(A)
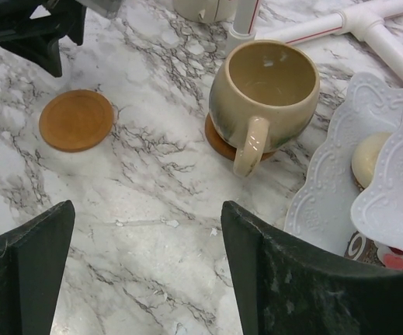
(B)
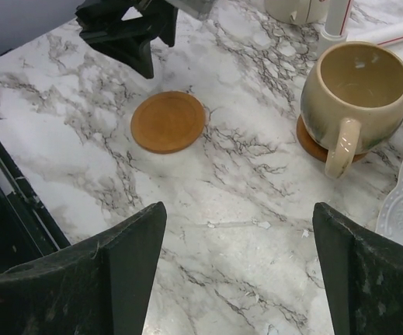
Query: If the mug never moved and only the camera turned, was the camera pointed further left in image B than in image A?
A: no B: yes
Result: B
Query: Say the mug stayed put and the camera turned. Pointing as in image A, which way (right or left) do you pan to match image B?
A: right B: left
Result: B
